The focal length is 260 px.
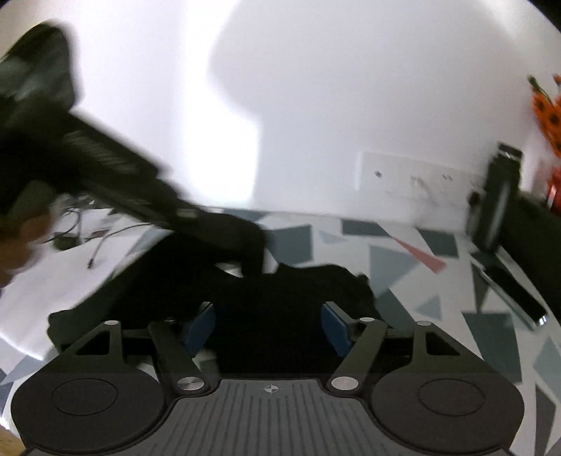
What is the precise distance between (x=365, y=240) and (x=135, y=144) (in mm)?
590

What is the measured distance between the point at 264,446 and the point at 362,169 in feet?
1.818

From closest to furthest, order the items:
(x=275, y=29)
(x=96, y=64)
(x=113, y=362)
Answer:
(x=113, y=362) → (x=275, y=29) → (x=96, y=64)

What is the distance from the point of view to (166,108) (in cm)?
51.8

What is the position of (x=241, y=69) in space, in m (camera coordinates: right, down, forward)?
(-0.052, -0.363, 0.453)

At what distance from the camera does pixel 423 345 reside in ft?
0.224

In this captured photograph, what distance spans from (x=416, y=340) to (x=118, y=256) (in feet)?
1.597

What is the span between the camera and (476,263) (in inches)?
16.05

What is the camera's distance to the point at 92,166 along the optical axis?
0.304 ft

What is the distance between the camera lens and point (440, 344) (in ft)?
0.230

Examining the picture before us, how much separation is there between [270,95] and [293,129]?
8.7 cm

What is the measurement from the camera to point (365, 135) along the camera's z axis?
18.90 inches

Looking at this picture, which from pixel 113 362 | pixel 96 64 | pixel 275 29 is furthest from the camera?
pixel 96 64

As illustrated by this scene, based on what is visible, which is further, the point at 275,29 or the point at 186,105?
the point at 186,105

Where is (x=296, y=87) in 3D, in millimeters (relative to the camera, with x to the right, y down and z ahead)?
(60, -317, 458)

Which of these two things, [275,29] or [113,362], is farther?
[275,29]

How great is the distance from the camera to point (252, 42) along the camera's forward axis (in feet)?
1.378

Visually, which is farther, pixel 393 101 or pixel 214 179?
pixel 214 179

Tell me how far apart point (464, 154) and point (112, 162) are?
643mm

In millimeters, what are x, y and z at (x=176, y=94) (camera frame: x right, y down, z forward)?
(-204, -341, 498)

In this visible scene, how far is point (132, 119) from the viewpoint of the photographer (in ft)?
1.769

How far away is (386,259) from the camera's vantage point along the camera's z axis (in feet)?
1.405

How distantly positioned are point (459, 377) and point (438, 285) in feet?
1.280
